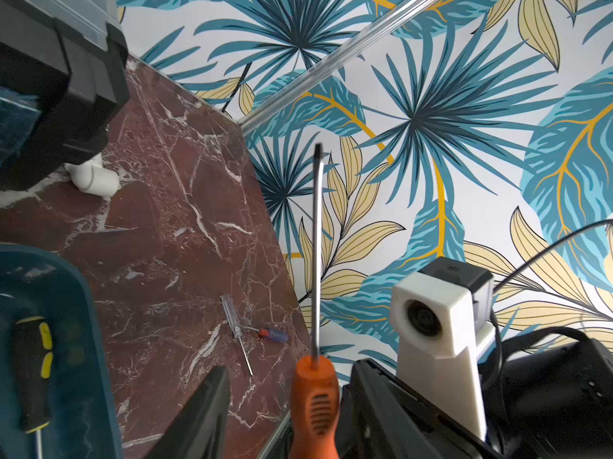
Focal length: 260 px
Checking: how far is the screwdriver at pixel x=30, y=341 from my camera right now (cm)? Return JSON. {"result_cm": 21.5}
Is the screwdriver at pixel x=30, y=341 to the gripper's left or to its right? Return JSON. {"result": "left"}
